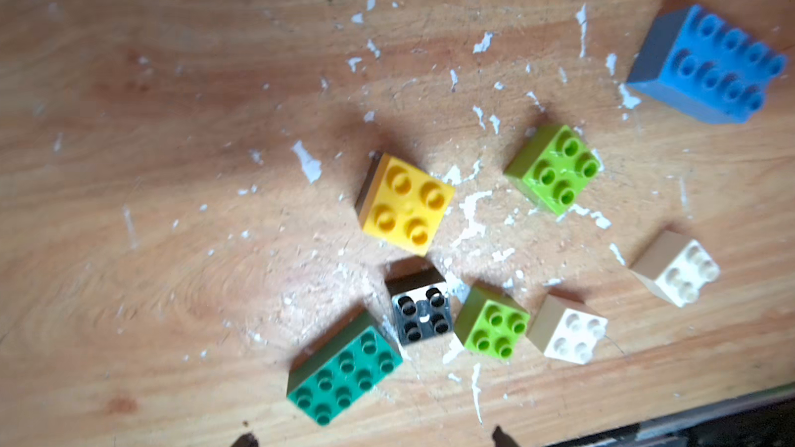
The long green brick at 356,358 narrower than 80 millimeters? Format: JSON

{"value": true}

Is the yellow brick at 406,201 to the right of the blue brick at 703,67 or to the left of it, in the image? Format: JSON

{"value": "left"}

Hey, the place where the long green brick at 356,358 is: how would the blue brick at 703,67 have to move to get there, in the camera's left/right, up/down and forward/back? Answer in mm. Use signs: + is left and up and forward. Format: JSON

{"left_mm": 172, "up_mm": -141, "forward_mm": 27}

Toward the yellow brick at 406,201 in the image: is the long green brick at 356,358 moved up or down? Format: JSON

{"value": "up"}

